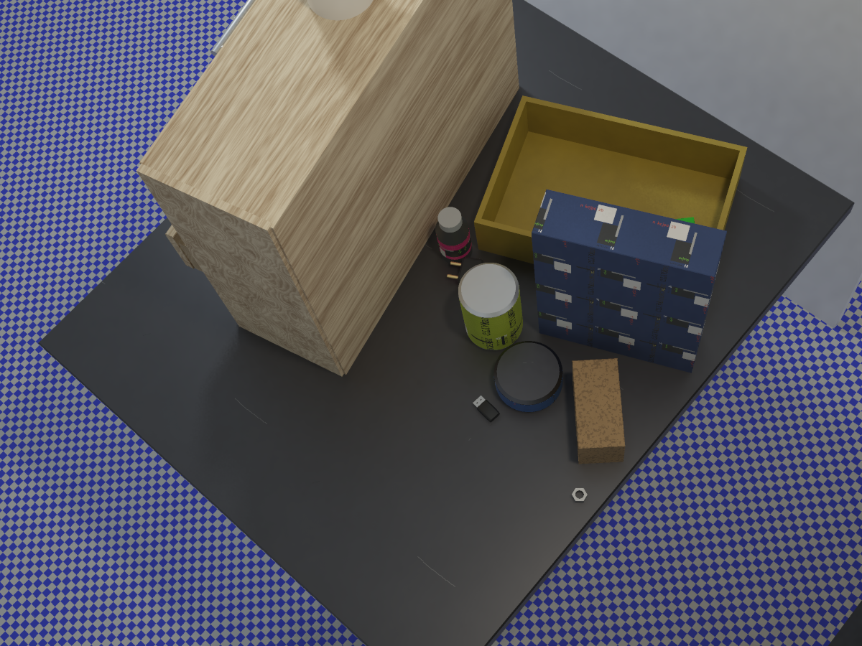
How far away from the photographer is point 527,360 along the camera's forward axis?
4.713 ft

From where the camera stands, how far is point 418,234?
59.84 inches

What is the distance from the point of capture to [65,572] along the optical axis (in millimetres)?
2211

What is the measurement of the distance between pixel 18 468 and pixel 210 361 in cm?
97.6

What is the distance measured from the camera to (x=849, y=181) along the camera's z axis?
1836 mm

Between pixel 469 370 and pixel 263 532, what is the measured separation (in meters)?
0.326

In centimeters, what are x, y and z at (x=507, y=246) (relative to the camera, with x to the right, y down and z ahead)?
(9.9, -9.9, 150.9)

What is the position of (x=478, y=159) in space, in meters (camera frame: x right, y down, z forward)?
(0.066, -0.226, 1.603)

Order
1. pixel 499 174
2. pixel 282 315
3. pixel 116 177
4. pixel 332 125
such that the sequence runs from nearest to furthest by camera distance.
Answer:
pixel 332 125 → pixel 282 315 → pixel 499 174 → pixel 116 177

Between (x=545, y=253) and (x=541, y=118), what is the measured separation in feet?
1.173

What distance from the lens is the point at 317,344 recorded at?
1.417 meters

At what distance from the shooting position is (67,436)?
232.5 centimetres

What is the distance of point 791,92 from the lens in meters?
1.767

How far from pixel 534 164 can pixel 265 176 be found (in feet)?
1.729

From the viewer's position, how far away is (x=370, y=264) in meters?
1.411

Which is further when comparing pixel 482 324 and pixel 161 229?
pixel 161 229

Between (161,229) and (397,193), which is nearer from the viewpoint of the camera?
(397,193)

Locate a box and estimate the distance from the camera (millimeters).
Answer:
(598, 411), 1370 millimeters

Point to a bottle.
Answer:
(453, 235)
